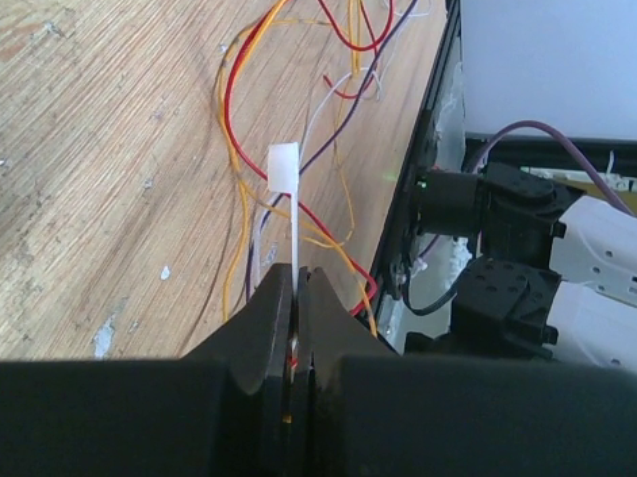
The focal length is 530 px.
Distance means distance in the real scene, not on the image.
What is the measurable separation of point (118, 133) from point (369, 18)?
0.258 meters

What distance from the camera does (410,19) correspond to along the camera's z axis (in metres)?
0.467

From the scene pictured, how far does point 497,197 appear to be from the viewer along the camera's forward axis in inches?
18.72

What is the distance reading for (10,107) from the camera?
0.418 feet

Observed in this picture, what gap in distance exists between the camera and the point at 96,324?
16.6 cm

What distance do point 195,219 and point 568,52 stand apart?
66.2cm

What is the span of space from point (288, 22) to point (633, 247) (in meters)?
0.312

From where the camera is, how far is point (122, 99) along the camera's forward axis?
0.162 m

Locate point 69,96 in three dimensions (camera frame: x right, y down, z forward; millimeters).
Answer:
(-70, -40, 143)

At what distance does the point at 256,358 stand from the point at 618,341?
0.319 meters

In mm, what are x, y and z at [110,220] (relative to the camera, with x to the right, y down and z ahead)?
(-66, -6, 165)

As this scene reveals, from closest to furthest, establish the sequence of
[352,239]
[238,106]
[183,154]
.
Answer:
1. [183,154]
2. [238,106]
3. [352,239]

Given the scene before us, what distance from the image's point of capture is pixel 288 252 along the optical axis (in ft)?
0.966

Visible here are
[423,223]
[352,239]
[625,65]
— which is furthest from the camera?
[625,65]

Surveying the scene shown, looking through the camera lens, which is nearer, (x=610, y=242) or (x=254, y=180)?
(x=254, y=180)

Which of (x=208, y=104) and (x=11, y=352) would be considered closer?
(x=11, y=352)

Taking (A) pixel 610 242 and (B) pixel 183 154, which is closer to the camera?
(B) pixel 183 154

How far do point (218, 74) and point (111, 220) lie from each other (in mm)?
78

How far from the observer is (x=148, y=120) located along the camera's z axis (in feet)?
0.573

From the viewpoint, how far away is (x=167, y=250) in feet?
0.635

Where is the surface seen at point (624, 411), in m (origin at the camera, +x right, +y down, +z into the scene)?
(0.018, 0.010, 0.033)

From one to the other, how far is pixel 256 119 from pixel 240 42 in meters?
0.036

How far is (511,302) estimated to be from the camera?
346 mm
